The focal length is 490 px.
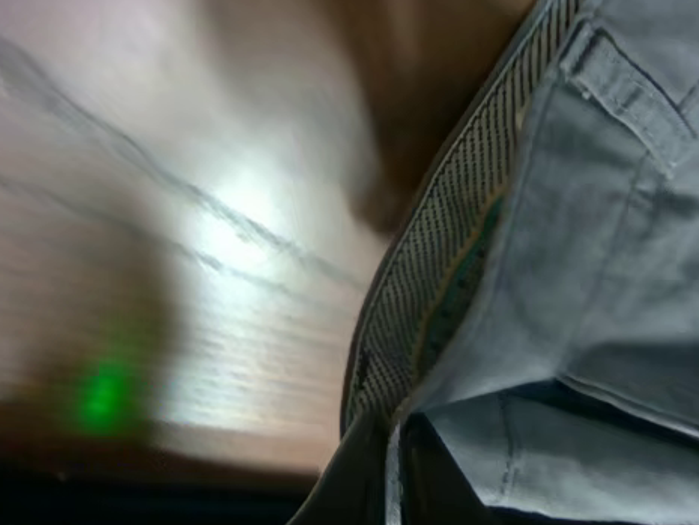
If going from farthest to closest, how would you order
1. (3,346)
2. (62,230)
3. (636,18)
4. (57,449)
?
(57,449), (3,346), (62,230), (636,18)

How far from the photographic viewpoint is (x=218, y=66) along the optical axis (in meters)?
0.105

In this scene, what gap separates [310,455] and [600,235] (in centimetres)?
14.8

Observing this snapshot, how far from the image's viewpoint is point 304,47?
105 millimetres

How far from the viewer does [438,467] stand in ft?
0.222

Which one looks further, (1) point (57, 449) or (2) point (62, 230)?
(1) point (57, 449)

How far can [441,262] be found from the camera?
0.389 feet

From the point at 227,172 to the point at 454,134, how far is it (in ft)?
0.183

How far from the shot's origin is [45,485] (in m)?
0.196

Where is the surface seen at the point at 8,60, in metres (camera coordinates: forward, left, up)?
(0.101, 0.066, 0.039)

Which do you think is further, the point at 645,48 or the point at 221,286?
the point at 221,286

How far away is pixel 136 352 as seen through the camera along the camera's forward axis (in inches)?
6.20

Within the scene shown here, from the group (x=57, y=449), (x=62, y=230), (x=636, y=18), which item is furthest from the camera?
(x=57, y=449)

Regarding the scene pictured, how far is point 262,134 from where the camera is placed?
11.6 centimetres

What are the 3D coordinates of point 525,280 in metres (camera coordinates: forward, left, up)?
(0.139, -0.052, -0.005)

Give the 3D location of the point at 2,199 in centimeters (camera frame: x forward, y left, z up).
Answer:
(11.9, 8.0, 1.5)

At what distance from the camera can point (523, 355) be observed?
151mm

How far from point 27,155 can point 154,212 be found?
2.8 cm

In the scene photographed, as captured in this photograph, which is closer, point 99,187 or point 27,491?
point 99,187

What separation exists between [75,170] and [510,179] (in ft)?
0.338

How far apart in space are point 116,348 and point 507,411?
0.124 meters

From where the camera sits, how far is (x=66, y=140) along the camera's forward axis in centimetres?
11.2

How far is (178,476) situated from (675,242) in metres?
0.207
